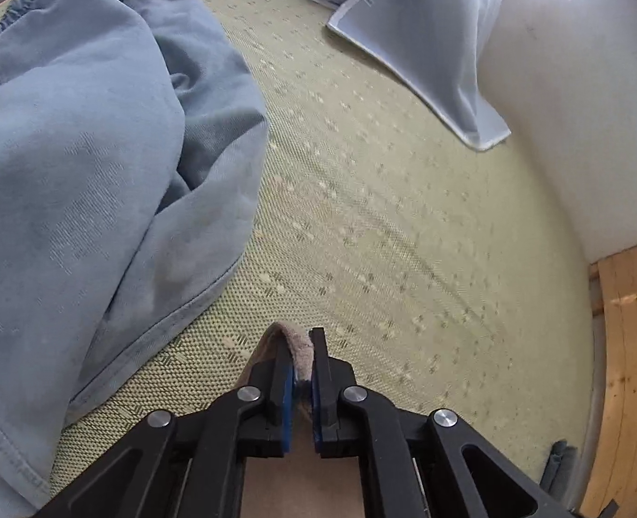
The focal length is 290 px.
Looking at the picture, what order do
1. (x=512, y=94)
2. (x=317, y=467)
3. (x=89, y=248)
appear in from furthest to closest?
(x=512, y=94)
(x=317, y=467)
(x=89, y=248)

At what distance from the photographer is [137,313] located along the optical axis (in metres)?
0.111

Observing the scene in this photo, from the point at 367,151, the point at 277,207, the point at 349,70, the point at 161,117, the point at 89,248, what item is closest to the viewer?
the point at 89,248

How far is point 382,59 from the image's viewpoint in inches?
14.28

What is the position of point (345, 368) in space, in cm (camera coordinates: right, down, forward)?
(1.0, 3.9, 9.9)

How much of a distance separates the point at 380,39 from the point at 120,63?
46.6cm

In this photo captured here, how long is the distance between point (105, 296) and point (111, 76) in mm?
100

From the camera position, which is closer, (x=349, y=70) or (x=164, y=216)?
(x=164, y=216)

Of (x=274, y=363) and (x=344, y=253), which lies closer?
(x=274, y=363)

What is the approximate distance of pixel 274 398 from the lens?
0.249 ft

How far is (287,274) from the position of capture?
0.603 feet

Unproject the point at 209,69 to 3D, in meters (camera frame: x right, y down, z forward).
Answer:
(-0.074, -0.134, 0.162)

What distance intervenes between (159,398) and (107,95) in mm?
150

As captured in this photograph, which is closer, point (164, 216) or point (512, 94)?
point (164, 216)

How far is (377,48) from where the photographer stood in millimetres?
372

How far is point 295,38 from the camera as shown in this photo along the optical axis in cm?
29.7

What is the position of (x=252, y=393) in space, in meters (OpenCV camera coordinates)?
(-0.019, 0.040, 0.077)

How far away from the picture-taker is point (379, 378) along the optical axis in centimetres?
19.2

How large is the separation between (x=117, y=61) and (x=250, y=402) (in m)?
0.161

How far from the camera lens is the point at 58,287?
7.4cm

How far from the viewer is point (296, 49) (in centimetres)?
28.7

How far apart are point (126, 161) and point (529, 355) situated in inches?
19.59

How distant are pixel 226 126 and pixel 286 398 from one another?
14.2 centimetres
